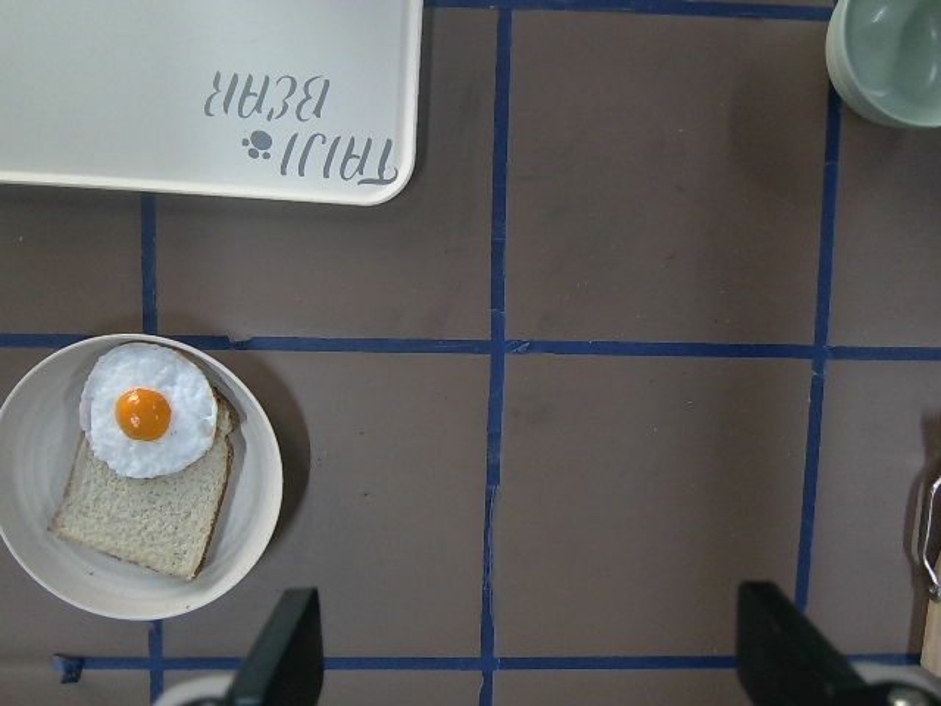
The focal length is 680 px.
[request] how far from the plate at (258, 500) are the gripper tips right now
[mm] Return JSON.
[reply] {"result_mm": 368}
